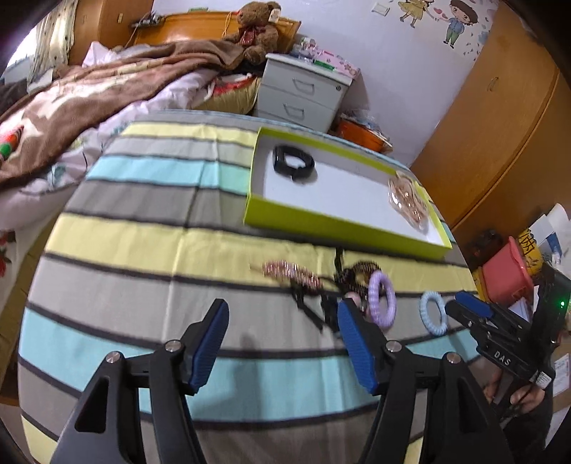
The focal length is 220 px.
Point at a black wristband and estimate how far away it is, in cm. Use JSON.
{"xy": [282, 168], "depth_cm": 24.6}
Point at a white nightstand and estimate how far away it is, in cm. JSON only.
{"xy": [300, 92], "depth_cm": 81.5}
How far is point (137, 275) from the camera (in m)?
0.140
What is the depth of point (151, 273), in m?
0.145
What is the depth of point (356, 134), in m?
1.081
